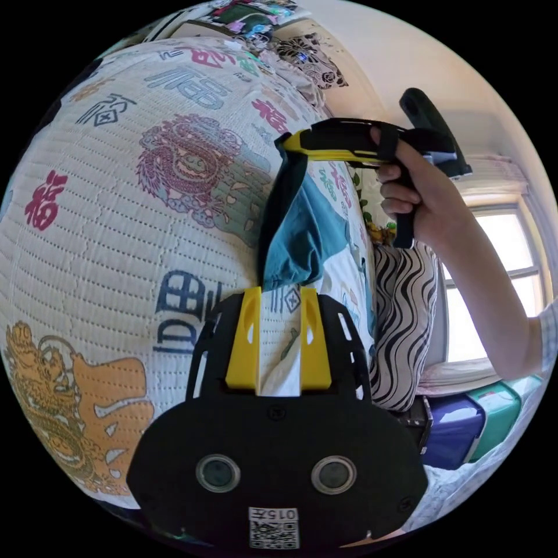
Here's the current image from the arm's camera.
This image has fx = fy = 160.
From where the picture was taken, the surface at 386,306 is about 98.2 cm away.
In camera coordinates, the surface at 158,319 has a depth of 11.1 cm.
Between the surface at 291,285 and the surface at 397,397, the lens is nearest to the surface at 291,285.
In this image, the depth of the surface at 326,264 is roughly 33.7 cm.
